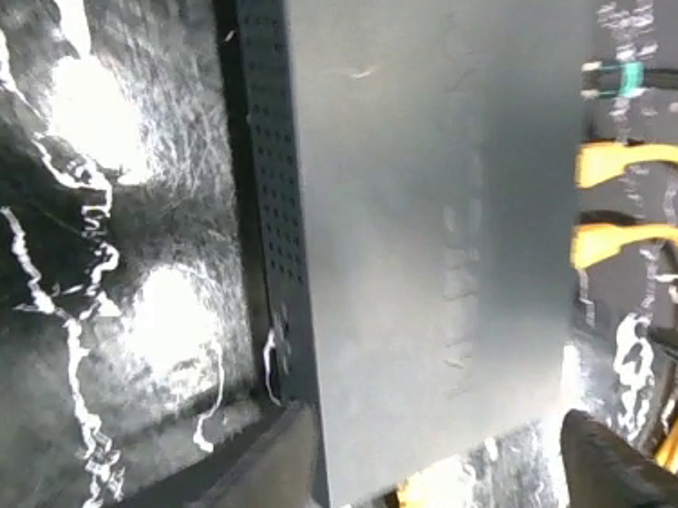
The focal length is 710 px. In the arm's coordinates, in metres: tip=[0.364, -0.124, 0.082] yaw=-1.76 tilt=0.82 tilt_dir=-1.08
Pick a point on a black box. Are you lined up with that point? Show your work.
Black box: at (413, 29)
Spot straight below the gripper: (314, 350)
Gap right in the image: about 0.029 m
Gap up in the image: about 0.078 m
Image right, in the arm's axes = (cos(yaw), sin(yaw)) = (cos(-1.76), sin(-1.76)) = (-0.188, -0.982)
Image up, in the arm's axes = (-sin(yaw), cos(yaw)) = (0.982, -0.188)
Move = gap right * image right + gap up * image up = 0.029 * (-0.188, -0.982) + 0.078 * (0.982, -0.188) = (0.071, -0.043) m
New position = tip + move = (0.364, -0.124) + (0.071, -0.043) = (0.435, -0.167) m
Distance to move = sqrt(0.071^2 + (-0.043)^2) = 0.083 m
Lined up (within 0.02 m)? 0.083 >= 0.02, so no
